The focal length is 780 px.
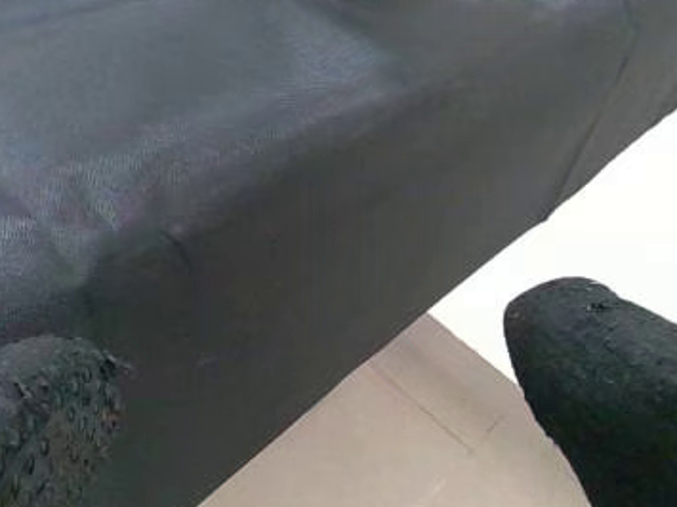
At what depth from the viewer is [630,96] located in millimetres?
403

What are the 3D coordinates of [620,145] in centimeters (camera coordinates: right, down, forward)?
(15.2, -5.8, 43.0)

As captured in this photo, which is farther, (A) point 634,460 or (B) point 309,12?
(B) point 309,12

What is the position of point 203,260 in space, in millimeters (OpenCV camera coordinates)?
(-34, 2, 193)

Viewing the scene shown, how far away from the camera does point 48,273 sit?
0.161 metres

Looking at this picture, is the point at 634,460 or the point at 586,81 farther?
the point at 586,81

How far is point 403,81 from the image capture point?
0.813ft

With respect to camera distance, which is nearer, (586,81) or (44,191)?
(44,191)

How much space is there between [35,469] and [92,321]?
100mm

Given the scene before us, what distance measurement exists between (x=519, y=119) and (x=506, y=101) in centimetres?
1.9

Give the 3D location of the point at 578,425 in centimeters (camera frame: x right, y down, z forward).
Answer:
(2.6, 1.9, 8.7)

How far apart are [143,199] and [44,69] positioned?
0.175 feet

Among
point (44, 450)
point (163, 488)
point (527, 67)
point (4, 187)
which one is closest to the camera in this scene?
point (44, 450)

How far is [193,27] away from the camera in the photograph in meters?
0.235

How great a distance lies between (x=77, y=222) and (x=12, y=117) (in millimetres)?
39

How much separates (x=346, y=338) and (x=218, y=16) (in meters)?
0.116

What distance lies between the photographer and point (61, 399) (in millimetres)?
80

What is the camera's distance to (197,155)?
0.649 feet

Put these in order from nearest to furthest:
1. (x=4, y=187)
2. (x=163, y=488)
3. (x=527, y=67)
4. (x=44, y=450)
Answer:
(x=44, y=450) < (x=4, y=187) < (x=163, y=488) < (x=527, y=67)

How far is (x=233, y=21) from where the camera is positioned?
24.2 cm

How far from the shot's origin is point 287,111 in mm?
220

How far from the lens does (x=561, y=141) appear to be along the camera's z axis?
35.6 cm

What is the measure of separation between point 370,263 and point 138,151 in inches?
3.87
